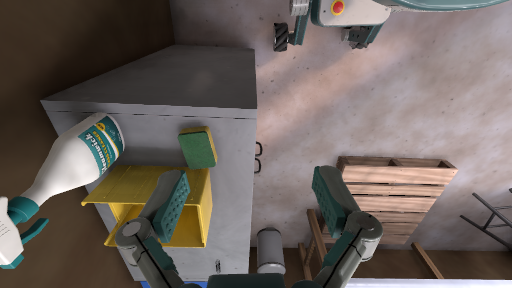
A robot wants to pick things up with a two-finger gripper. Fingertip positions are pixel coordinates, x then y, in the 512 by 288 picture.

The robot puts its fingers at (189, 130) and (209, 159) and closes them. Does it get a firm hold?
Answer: No

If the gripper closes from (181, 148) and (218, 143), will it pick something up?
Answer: Yes

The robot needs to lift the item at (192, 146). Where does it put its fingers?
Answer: [[177, 130], [215, 133]]

